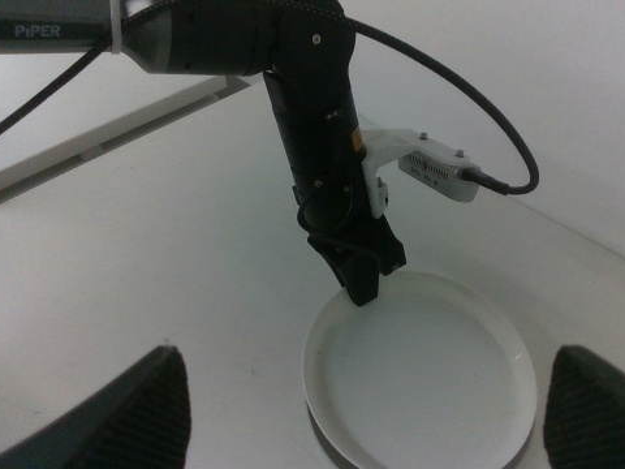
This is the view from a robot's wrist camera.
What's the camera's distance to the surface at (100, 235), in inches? I'd say 25.4 inches.
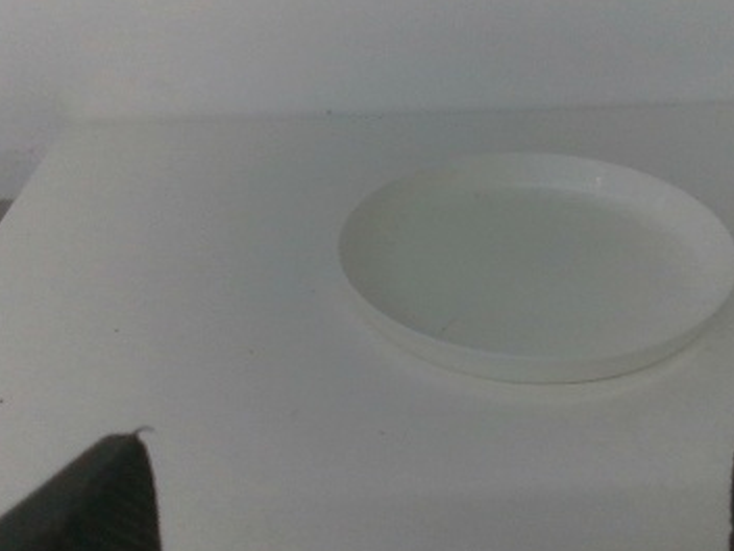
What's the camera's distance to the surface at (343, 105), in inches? I'd say 24.4 inches.
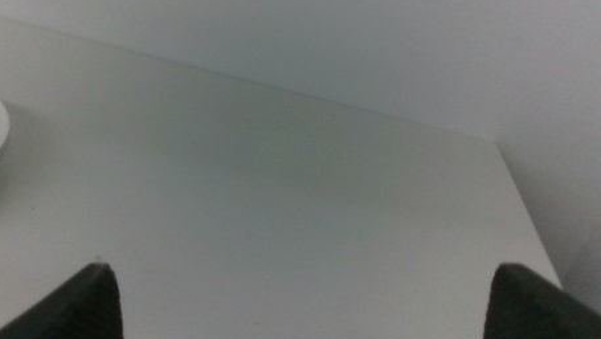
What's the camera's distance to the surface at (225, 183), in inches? I'd say 18.0 inches.
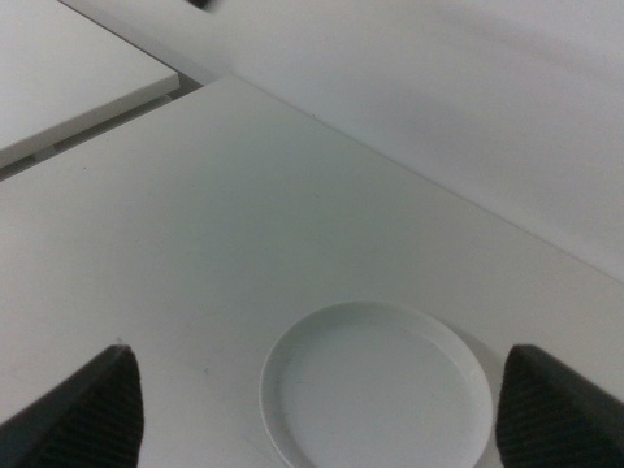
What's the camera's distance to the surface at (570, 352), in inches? I'd say 21.1 inches.
